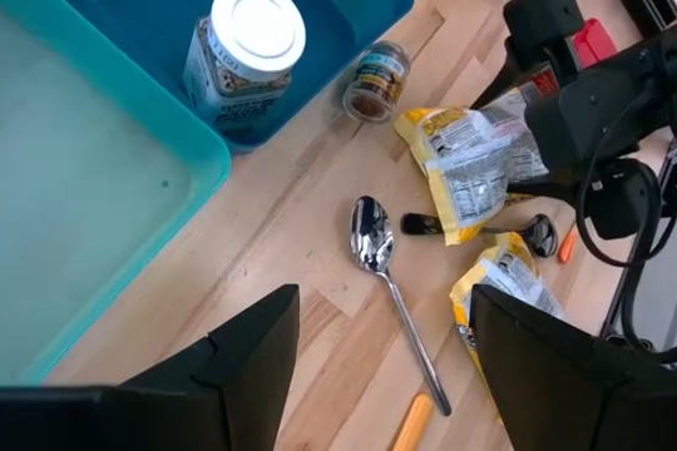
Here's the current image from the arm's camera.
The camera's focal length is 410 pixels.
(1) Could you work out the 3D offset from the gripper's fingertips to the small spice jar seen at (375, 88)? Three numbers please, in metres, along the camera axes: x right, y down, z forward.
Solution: (0.008, -0.125, 0.193)
